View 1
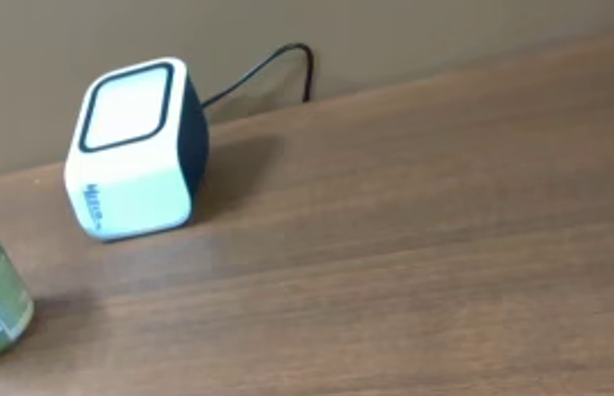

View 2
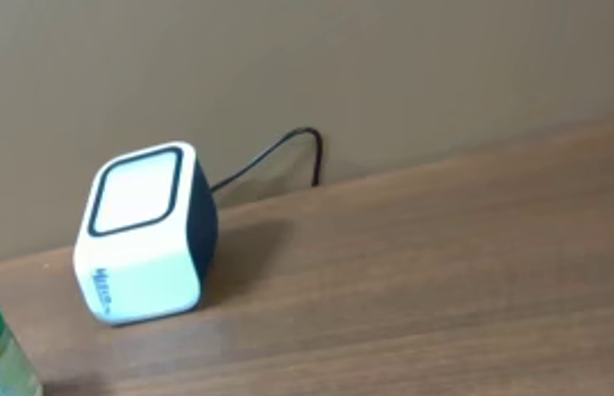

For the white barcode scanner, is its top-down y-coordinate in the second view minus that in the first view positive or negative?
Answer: positive
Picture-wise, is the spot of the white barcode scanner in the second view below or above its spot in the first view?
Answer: below
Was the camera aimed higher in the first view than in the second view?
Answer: no
